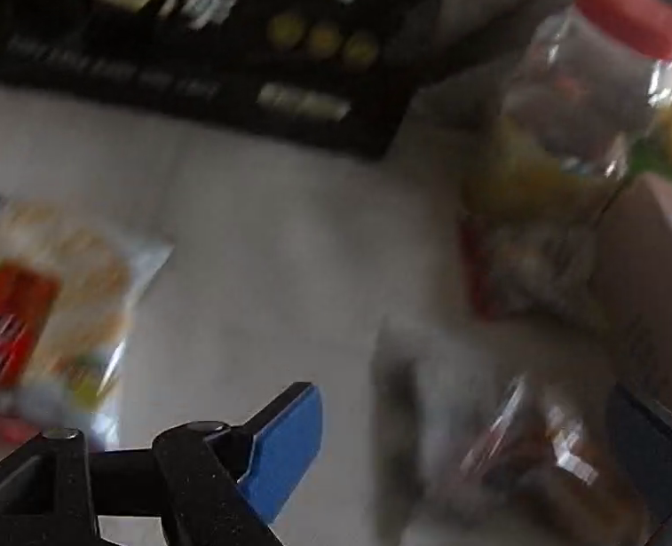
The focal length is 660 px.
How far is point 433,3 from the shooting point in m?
0.331

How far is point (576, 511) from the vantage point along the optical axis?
0.716 feet

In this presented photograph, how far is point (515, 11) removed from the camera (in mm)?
411

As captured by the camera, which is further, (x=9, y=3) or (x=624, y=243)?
(x=624, y=243)

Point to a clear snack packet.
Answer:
(514, 447)

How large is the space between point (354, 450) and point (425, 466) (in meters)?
0.027

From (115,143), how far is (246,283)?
0.323 feet

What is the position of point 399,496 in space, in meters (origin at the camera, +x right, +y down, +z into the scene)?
(0.020, 0.077, 0.219)

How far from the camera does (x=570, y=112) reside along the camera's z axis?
0.331 metres

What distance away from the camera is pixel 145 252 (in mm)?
240

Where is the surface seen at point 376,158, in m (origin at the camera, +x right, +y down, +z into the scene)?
(0.022, -0.063, 0.364)

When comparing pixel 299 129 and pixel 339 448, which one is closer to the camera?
pixel 339 448

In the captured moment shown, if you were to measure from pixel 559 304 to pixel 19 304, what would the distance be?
0.794ft

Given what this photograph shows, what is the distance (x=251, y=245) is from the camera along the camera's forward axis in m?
0.284

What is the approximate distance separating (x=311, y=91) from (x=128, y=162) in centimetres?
10.0

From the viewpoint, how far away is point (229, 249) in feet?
0.911

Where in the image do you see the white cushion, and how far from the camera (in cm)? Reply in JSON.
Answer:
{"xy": [247, 251], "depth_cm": 28.0}

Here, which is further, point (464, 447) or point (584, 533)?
point (464, 447)

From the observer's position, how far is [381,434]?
0.775 ft
